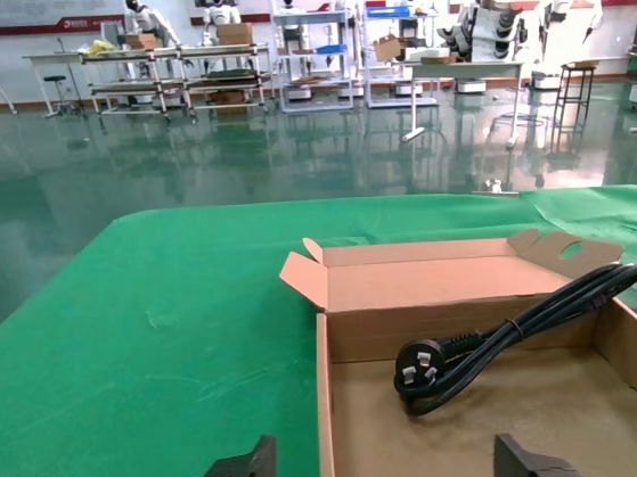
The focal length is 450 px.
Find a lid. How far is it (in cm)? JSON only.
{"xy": [524, 264], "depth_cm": 50.3}
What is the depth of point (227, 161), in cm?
346.5
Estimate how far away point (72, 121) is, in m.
4.878
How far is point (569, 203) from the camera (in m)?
0.698
